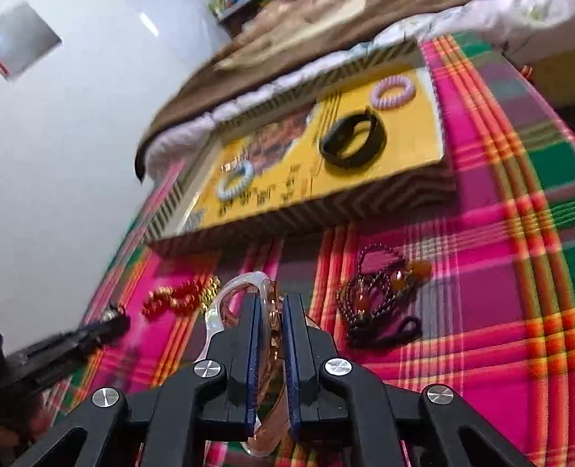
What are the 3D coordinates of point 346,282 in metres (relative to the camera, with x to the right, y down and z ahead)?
(0.037, 0.031, 0.203)

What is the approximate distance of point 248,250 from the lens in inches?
11.18

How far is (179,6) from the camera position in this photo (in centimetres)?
196.4

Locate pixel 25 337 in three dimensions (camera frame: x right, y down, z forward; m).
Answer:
(-1.080, 0.450, 1.004)

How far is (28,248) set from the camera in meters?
1.08

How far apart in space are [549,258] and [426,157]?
0.407 feet

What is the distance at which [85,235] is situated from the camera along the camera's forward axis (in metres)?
1.32

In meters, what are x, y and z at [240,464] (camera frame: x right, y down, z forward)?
(-0.025, 0.133, 0.155)

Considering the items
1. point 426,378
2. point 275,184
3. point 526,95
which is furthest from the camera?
point 275,184

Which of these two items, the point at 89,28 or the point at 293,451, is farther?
the point at 89,28

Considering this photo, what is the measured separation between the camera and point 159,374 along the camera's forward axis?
24.4 cm

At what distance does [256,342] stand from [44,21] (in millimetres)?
2021

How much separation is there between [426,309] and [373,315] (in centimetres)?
2.9

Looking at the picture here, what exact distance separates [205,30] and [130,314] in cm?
252.6

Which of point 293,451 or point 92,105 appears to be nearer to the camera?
point 293,451

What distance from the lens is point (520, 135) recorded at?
0.18 m

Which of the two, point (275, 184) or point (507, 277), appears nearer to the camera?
point (507, 277)

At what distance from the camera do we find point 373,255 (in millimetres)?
205

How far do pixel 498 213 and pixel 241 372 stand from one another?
0.551 feet

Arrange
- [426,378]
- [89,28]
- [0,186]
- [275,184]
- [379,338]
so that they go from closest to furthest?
[426,378]
[379,338]
[275,184]
[0,186]
[89,28]

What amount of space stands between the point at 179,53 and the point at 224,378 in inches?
93.16

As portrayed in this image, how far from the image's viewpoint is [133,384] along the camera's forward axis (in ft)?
0.83

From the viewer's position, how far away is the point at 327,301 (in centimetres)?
20.3
